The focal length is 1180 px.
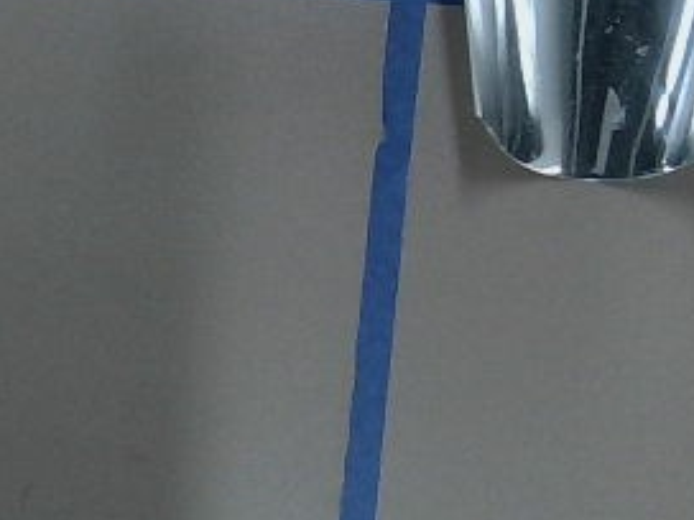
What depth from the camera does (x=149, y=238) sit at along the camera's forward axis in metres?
0.328

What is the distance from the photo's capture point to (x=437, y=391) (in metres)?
0.330

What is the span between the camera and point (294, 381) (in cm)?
33.0

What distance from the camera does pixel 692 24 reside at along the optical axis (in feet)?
0.972

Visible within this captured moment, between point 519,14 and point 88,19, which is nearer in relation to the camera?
point 519,14

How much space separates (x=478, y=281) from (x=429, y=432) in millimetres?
44

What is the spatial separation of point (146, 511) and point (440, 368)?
0.300 feet

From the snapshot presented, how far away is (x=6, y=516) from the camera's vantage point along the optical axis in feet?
1.081

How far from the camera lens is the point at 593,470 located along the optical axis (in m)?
0.331

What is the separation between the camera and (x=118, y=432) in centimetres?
32.9

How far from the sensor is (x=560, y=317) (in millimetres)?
330

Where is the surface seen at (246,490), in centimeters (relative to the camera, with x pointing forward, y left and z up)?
(33.0, 2.8, -6.5)

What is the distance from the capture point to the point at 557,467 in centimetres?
33.1

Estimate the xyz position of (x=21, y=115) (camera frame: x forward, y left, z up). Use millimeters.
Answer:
(326, 91, 40)

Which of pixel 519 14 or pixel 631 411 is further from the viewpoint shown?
pixel 631 411

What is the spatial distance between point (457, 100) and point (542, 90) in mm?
29

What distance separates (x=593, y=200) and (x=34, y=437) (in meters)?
0.169

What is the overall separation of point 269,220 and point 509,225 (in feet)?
0.219

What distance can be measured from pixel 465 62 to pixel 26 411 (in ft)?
0.514

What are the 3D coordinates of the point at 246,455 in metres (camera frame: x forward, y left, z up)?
(0.330, 0.028, -0.055)
